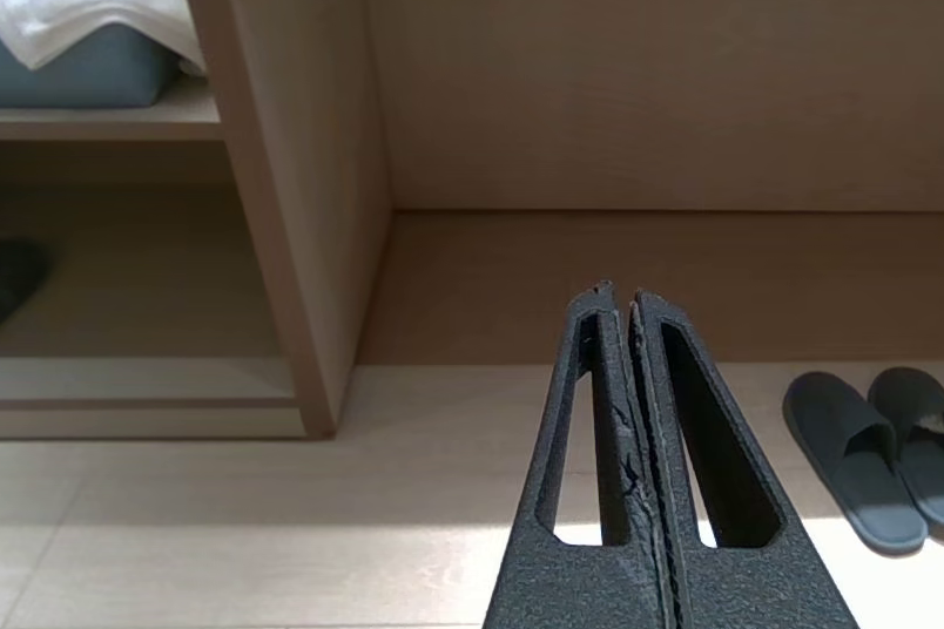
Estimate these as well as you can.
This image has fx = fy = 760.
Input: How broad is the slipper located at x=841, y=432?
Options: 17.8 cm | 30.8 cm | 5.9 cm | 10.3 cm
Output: 10.3 cm
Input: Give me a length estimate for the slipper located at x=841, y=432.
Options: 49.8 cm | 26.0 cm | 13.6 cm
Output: 26.0 cm
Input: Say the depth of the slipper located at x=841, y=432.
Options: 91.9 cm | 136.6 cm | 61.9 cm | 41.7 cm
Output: 91.9 cm
